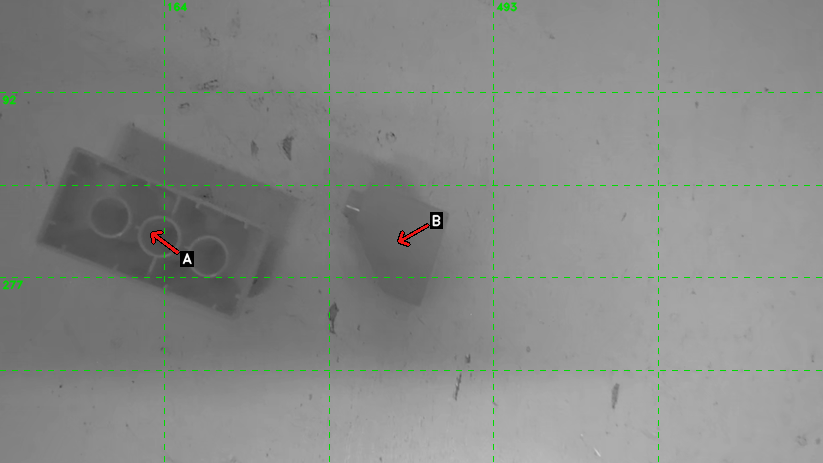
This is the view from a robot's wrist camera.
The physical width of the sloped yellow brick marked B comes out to 28 mm.
